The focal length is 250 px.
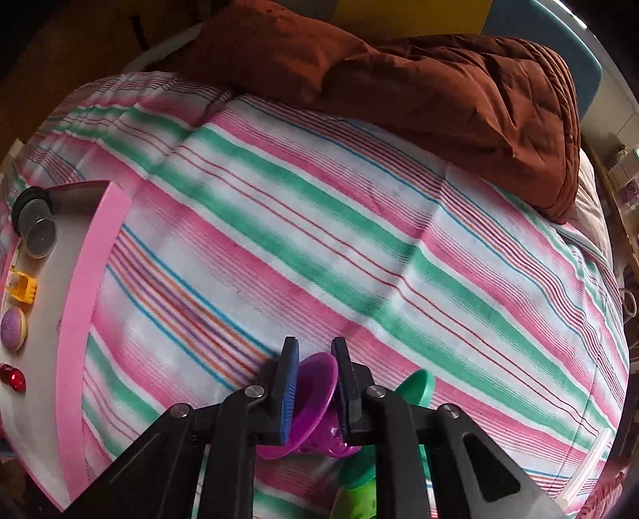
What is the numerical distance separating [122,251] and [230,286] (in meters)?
0.09

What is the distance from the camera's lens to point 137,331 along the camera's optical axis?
0.12 meters

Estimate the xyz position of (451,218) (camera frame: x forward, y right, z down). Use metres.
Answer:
(0.159, 0.103, -0.045)

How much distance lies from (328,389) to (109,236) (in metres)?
0.17

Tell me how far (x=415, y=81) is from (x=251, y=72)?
0.14 m

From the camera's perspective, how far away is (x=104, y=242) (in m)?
0.12

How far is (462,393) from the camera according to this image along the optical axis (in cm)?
12.7

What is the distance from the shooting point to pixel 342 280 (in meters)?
0.14

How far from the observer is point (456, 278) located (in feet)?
0.48

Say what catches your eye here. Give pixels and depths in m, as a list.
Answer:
- purple toy cup [312,403]: 0.089 m
- brown quilt [459,100]: 0.127 m
- green toy [415,389]: 0.105 m

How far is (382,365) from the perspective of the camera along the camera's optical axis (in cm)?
12.9

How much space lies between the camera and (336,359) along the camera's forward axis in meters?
0.10

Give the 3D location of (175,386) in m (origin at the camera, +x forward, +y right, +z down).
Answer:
(0.116, -0.080, 0.063)

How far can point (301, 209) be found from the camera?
0.501 feet

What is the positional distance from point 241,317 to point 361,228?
0.298 feet

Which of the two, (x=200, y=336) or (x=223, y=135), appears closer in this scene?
(x=200, y=336)

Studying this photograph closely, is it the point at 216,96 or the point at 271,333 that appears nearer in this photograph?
the point at 271,333

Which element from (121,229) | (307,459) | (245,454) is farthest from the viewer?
(121,229)
